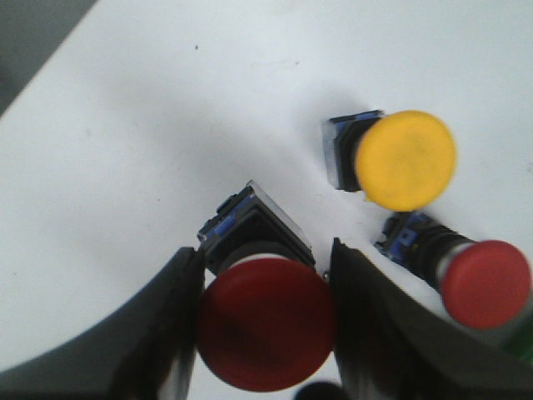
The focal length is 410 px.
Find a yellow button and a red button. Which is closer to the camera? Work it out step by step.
Yellow button: at (404, 164), depth: about 15.2 cm
Red button: at (267, 324), depth: about 10.5 cm
Depths: 10.5 < 15.2
Closer: red button
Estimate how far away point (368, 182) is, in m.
0.15
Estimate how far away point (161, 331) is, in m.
0.08
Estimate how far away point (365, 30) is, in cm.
21.6
